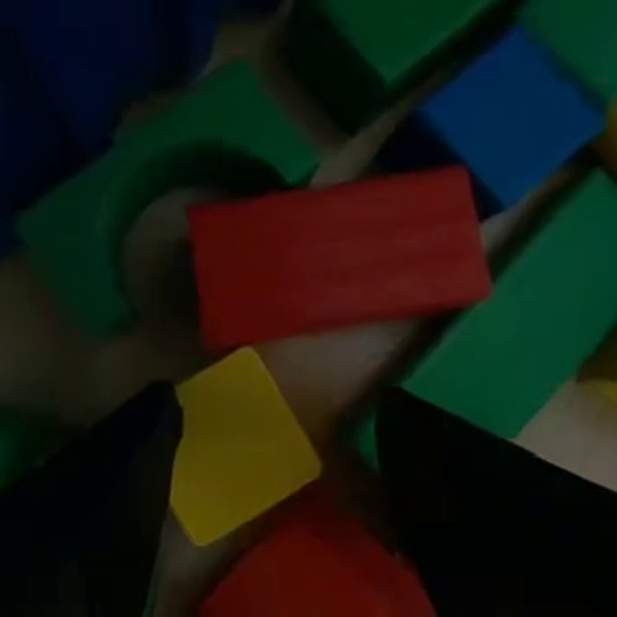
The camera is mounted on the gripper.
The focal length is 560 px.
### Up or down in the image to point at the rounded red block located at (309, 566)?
Down.

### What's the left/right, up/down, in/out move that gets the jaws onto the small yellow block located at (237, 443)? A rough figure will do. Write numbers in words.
One centimetre to the left, then zero centimetres down, then one centimetre back.

